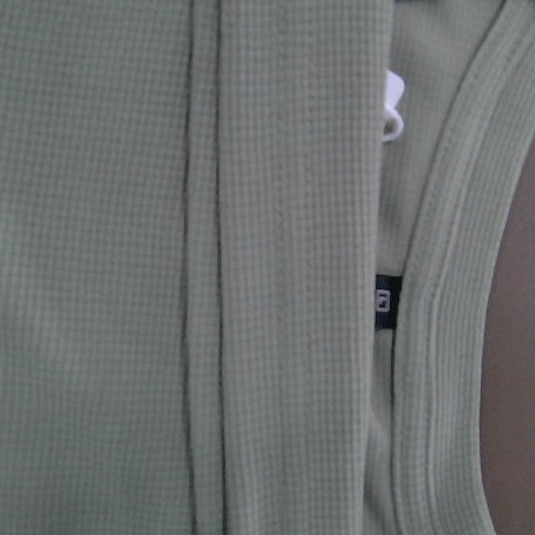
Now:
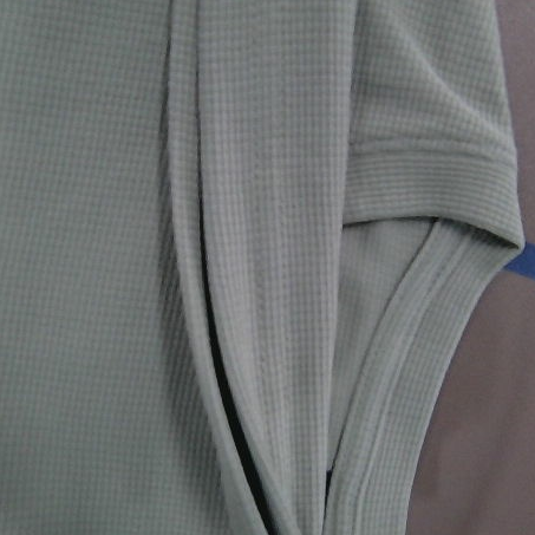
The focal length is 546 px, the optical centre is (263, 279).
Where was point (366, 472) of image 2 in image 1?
[442, 276]
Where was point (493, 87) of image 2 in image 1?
out of view
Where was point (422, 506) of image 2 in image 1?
[501, 318]
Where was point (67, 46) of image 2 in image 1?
out of view
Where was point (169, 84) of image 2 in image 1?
out of view
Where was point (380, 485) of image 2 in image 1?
[458, 292]
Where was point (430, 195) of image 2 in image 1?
out of view
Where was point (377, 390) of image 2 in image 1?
[452, 181]
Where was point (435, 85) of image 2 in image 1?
out of view
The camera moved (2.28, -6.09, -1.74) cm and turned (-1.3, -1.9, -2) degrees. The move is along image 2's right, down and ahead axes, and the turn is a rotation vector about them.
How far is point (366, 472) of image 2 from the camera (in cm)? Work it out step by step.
Match in image 1: (442, 276)
Lens distortion: small
Corrected for the turn = (442, 276) rotated by (1.3, 1.9, 2) degrees = (463, 270)
Shift in y = 270 - 472 = -202 px
Pixels from centre = 270 - 279 = -9 px
Depth = (focal length * move down - pixels from centre * move ahead) / shift = (546 * (-6.09) - (-9) * (-1.74)) / (-202) = (-3325.14 - 15.66) / (-202) = -3340.8 / (-202) = 16.5 cm
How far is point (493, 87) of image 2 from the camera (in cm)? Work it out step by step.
Match in image 1: out of view, so can't triangulate
Depth by eye ~ 15.3 cm
